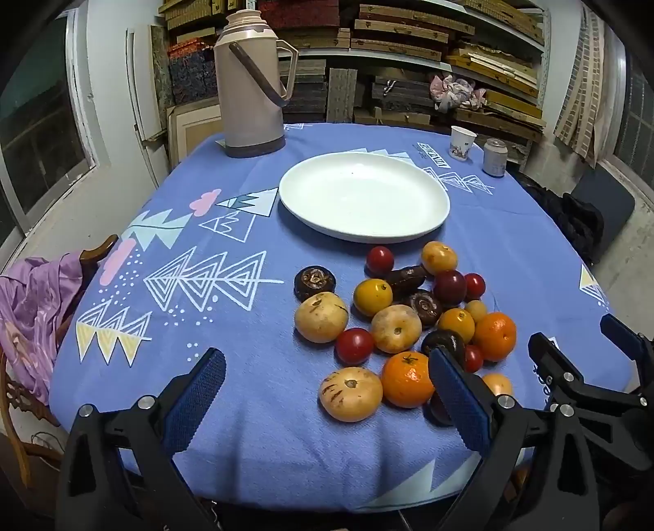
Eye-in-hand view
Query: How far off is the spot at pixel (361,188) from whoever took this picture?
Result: 40.0 centimetres
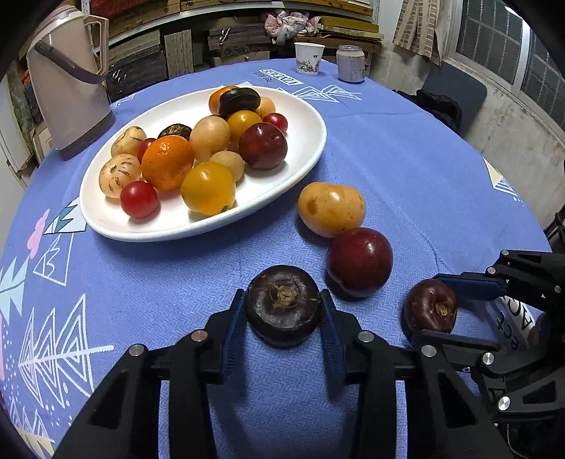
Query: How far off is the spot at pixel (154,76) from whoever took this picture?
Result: 83.5 centimetres
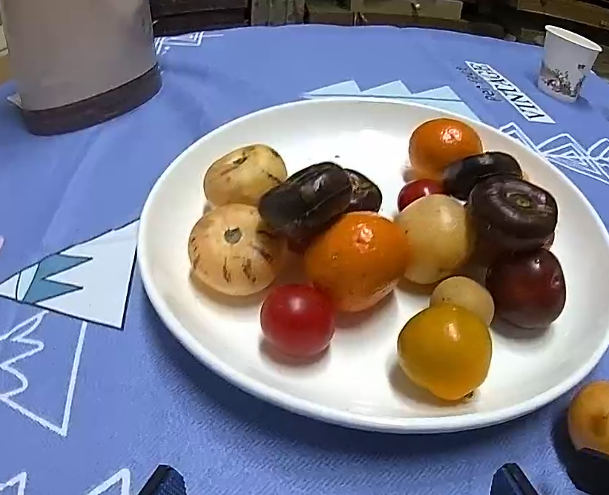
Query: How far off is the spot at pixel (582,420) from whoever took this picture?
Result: 15.0 centimetres
